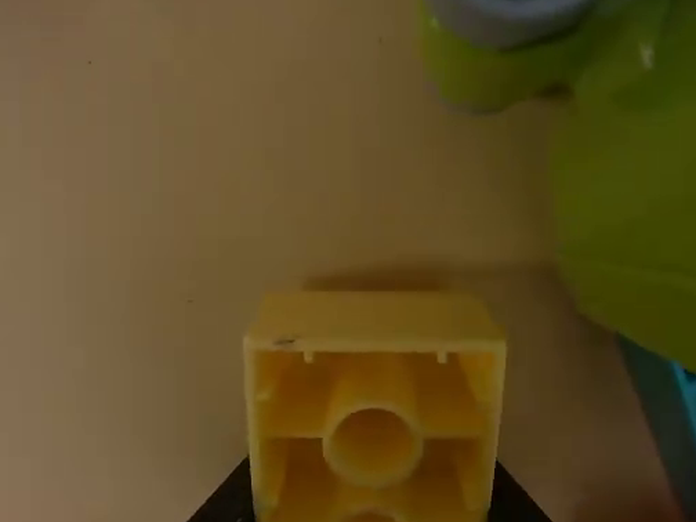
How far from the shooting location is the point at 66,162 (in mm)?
86

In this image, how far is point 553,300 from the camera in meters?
0.088

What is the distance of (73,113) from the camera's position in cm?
8.5

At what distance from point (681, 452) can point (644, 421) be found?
0.033 ft

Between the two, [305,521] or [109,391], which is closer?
[305,521]

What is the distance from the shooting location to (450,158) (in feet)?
0.275

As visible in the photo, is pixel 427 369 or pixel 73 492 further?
pixel 73 492

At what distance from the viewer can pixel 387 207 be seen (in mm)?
86

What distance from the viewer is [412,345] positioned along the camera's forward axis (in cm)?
6.6

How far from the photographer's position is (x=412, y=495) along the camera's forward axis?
0.236 feet

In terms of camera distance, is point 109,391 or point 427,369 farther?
point 109,391

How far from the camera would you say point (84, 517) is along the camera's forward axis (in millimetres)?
102

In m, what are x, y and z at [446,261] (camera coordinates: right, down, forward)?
(0.016, 0.000, 0.088)

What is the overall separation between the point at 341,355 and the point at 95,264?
45 millimetres

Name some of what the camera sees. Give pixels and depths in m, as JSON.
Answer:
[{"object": "hollow-bottomed yellow block", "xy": [372, 319], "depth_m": 0.073}]

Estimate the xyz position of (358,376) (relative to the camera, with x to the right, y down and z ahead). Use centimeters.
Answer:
(0.1, 1.5, 7.0)

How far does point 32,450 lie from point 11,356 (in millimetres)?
19

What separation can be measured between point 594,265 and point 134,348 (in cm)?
7.4
